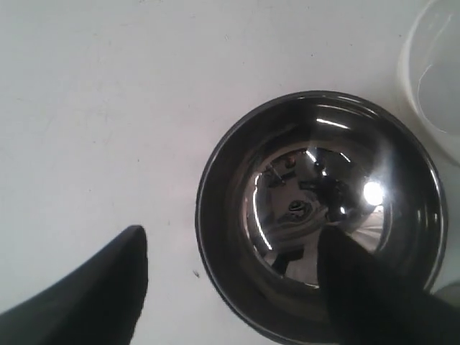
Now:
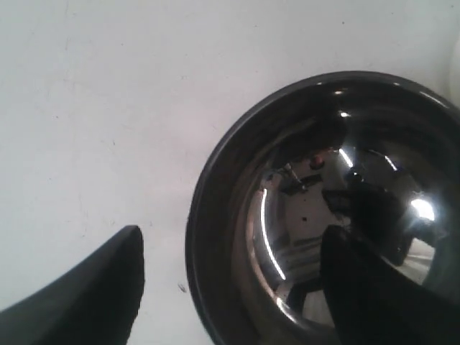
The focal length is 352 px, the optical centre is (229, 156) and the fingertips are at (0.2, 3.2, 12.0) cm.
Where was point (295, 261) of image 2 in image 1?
[279, 236]
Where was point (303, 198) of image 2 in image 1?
[283, 186]
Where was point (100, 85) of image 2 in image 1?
[127, 113]
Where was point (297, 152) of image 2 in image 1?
[275, 154]
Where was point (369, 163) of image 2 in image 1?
[329, 158]
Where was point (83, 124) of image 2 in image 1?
[113, 145]
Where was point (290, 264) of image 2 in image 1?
[276, 237]
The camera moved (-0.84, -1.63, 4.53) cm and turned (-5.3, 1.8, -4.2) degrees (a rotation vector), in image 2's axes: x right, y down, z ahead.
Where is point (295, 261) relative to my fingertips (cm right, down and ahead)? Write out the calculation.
In image 1: (279, 236)
Lens distortion: small
Without the rotation = (279, 236) rotated by (5.3, -1.8, 4.2) degrees = (262, 205)
Shift in y = 205 − 261 = -56 px
Pixels from centre = 205 − 156 = 49 px
Depth = (focal length × move down − pixels from centre × move ahead) / shift = (352 × (-1.63) − 49 × 4.53) / (-56) = (-573.76 − 221.97) / (-56) = -795.73 / (-56) = 14.2 cm
Right of the camera = (x − centre x) × depth / focal length = (295 − 229) × 14.2 / 352 = 2.7 cm
Down from the camera = (y − centre y) × depth / focal length = (261 − 156) × 14.2 / 352 = 4.2 cm
Offset = (right, down, depth) − fingertips = (2.7, 4.2, 14.2) − (0.2, 3.2, 12.0) = (2.5, 1.0, 2.2) cm
Is that point where the fingertips would close? no
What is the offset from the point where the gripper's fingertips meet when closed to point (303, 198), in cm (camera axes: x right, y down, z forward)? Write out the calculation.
In image 1: (283, 186)
Lens distortion: small
Without the rotation = (283, 186) rotated by (5.3, -1.8, 4.2) degrees = (270, 157)
Shift in y = 157 − 198 = -41 px
Pixels from centre = 157 − 156 = 1 px
Depth = (focal length × move down − pixels from centre × move ahead) / shift = (352 × (-1.63) − 1 × 4.53) / (-41) = (-573.76 − 4.53) / (-41) = -578.29 / (-41) = 14.1 cm
Right of the camera = (x − centre x) × depth / focal length = (303 − 229) × 14.1 / 352 = 3.0 cm
Down from the camera = (y − centre y) × depth / focal length = (198 − 156) × 14.1 / 352 = 1.7 cm
Offset = (right, down, depth) − fingertips = (3.0, 1.7, 14.1) − (0.2, 3.2, 12.0) = (2.8, -1.5, 2.1) cm
Is that point where the fingertips would close? no
